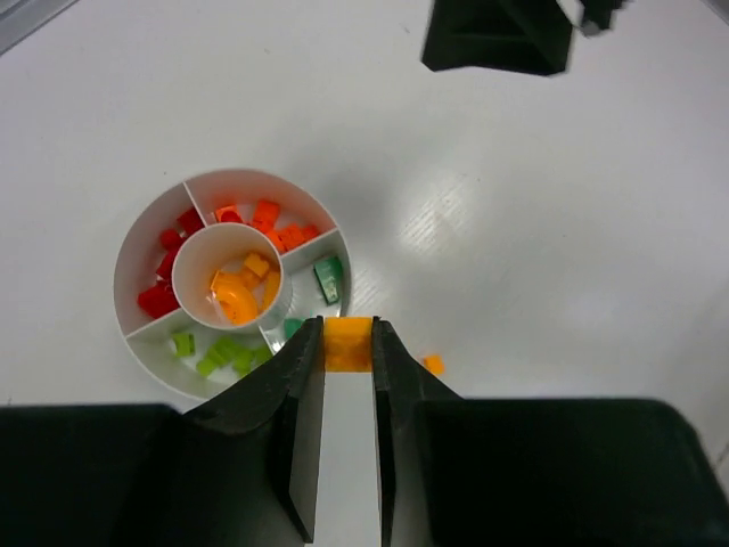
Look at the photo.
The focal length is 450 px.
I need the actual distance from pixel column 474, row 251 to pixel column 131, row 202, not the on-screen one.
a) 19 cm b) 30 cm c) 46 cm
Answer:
b
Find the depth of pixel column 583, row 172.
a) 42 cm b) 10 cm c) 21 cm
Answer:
a
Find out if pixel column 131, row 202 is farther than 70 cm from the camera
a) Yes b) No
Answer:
b
